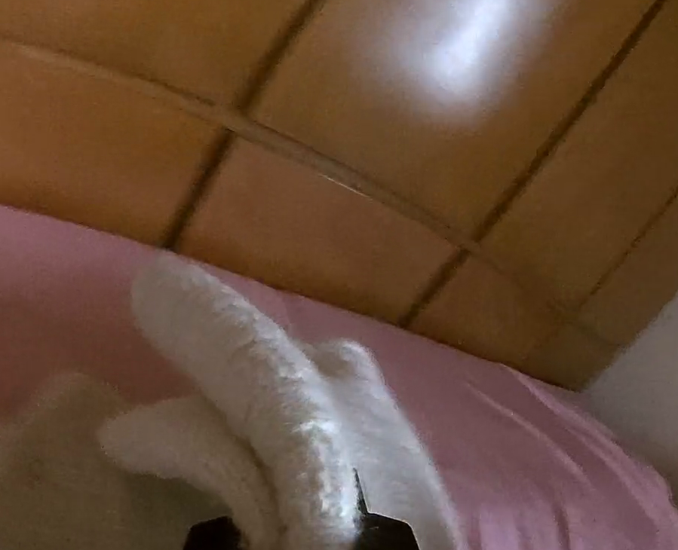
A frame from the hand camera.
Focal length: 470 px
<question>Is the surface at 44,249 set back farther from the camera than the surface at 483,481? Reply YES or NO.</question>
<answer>NO</answer>
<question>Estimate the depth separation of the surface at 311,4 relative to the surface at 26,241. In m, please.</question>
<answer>0.057 m</answer>
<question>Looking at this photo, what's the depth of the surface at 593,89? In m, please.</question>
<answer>0.549 m</answer>
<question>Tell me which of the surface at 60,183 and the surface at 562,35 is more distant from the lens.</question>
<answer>The surface at 562,35</answer>
